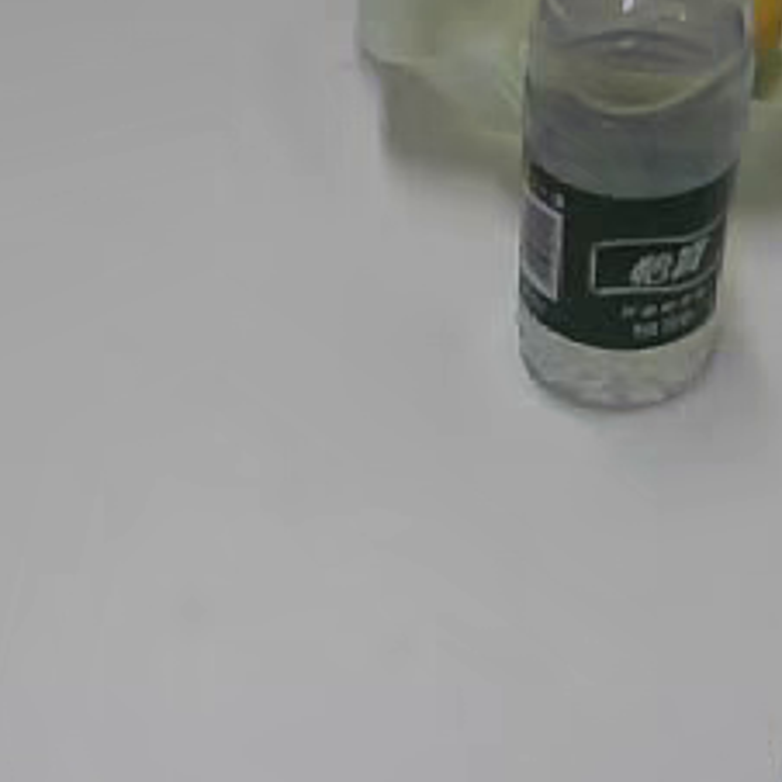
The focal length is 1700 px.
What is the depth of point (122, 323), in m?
0.533
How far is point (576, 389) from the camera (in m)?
0.498
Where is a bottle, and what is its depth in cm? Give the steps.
Pixel: (638, 50)
Opposite edges: (526, 97), (747, 107)
Size in pixels = sqrt((747 - 526)**2 + (107 - 97)**2) = 221 px
True size ~ 5.7 cm
Distance from the camera = focal length * true size / size in pixels = 1700 * 5.7 / 221 = 43.8 cm
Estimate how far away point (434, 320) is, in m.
0.530
